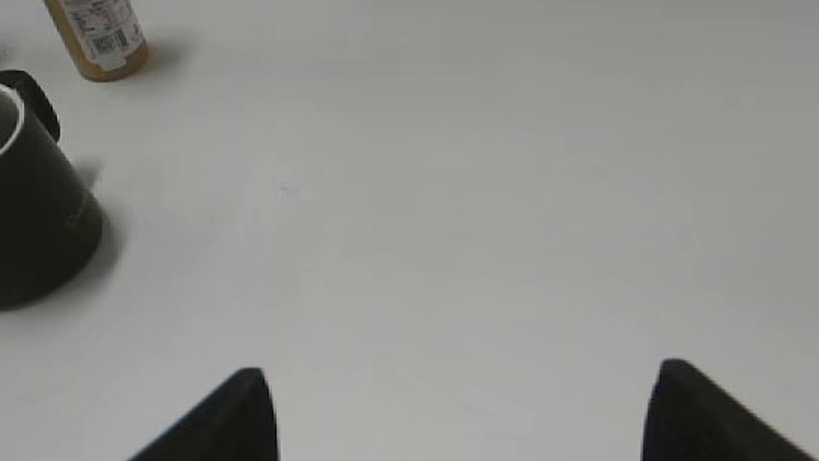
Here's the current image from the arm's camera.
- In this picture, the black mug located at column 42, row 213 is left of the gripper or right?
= left
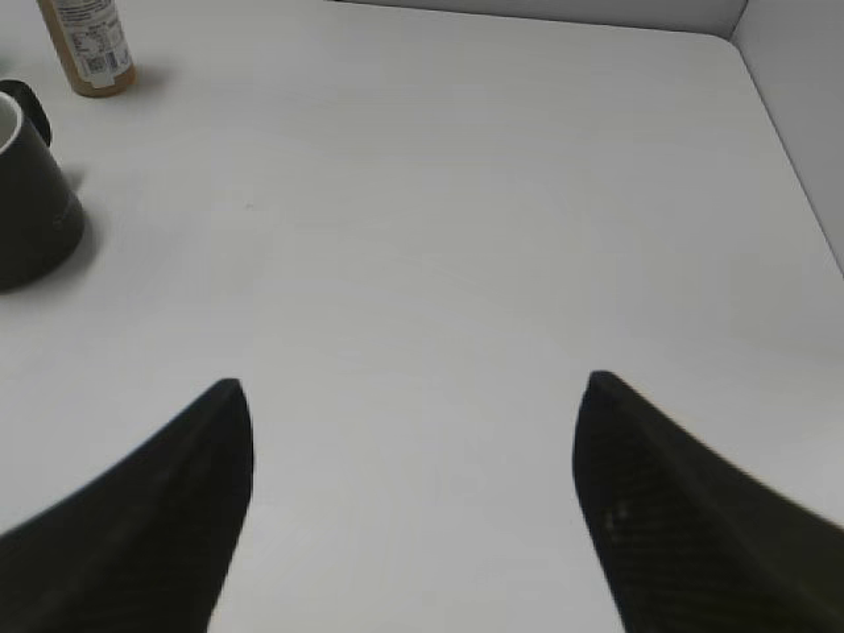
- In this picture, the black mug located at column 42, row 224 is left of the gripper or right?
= left
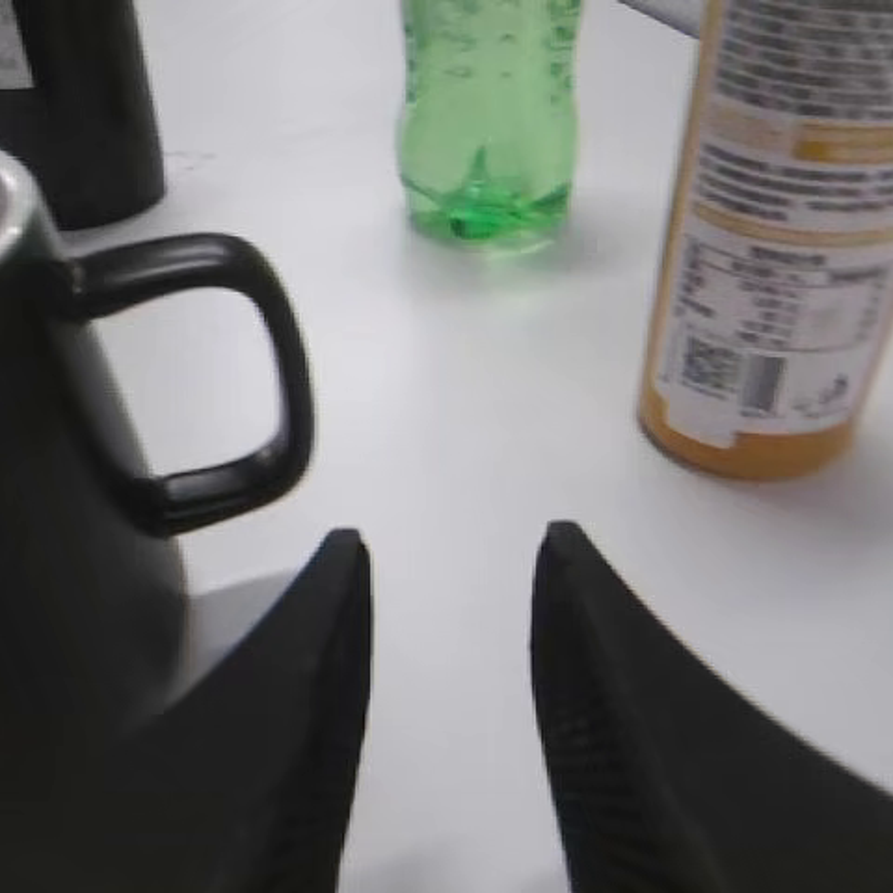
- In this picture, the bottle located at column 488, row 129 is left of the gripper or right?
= right
